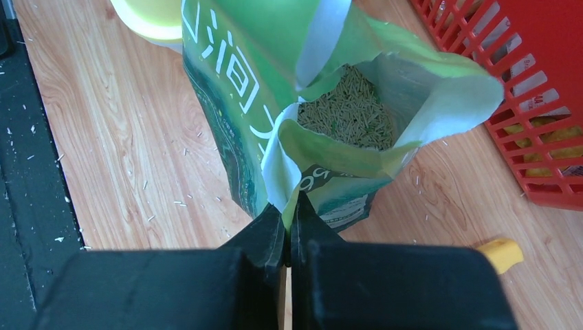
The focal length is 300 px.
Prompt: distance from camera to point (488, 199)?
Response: About 30.0 centimetres from the camera.

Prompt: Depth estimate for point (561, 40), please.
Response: 18.5 centimetres.

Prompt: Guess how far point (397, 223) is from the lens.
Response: 30.3 centimetres.

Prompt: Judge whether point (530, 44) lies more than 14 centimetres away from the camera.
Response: Yep

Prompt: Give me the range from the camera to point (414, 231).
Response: 30.0 centimetres.

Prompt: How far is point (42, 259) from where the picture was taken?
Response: Somewhere near 32.0 centimetres.

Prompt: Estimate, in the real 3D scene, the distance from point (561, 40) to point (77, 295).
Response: I'd say 26.4 centimetres.

